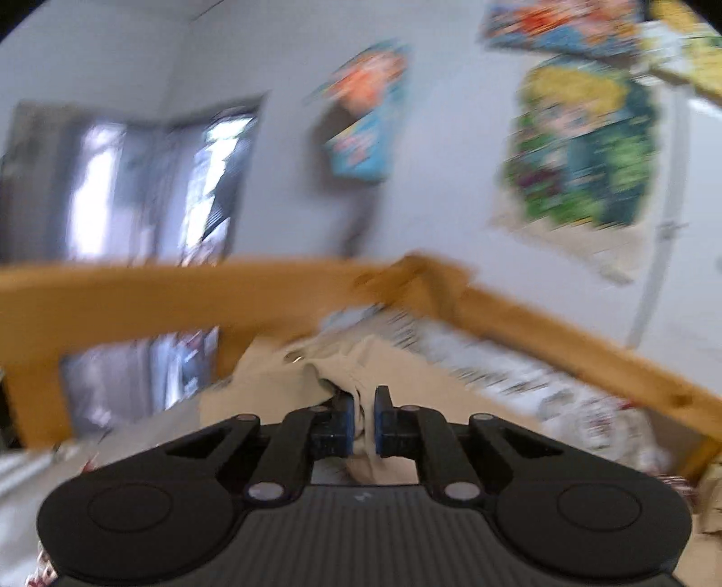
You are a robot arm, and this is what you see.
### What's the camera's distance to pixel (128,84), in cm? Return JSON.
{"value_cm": 100.1}

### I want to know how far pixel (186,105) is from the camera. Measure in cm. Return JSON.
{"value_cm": 117.9}

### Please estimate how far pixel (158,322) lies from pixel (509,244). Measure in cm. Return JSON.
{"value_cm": 52.8}

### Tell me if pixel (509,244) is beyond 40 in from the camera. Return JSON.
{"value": false}

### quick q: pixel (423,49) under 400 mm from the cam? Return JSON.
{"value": false}

